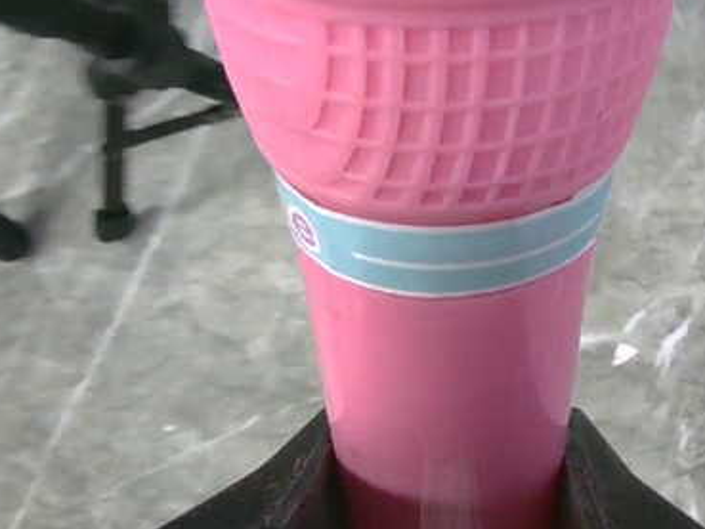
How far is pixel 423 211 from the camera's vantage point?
3.05 inches

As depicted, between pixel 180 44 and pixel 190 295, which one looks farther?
pixel 190 295

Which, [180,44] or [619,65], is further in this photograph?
[180,44]

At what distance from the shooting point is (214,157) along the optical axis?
0.374 metres

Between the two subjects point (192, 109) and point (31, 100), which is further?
point (31, 100)

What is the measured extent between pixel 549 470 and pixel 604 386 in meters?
0.201

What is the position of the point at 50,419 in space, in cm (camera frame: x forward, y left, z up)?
(40.8, 13.8, -7.3)

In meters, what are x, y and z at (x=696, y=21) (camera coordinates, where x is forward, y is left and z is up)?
(0.288, -0.124, 0.088)

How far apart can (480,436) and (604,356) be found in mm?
214

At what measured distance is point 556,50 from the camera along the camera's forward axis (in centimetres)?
6.6

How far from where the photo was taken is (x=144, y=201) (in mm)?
389

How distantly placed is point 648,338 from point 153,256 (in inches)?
8.59

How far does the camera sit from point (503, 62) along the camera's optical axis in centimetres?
6.6

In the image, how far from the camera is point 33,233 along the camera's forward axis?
0.416 m

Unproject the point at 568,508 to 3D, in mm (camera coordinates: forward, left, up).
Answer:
(97, -26, -30)

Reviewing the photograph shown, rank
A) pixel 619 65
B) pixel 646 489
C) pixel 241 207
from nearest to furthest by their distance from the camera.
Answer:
pixel 619 65 → pixel 646 489 → pixel 241 207

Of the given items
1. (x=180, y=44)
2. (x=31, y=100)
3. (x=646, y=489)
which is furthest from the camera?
(x=31, y=100)

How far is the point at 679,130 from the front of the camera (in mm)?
289

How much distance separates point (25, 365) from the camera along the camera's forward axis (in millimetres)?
415

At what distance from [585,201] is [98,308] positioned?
345 millimetres

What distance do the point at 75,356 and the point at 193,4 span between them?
0.547ft

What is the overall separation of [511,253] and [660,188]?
0.232 m

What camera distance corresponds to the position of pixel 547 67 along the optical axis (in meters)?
0.067
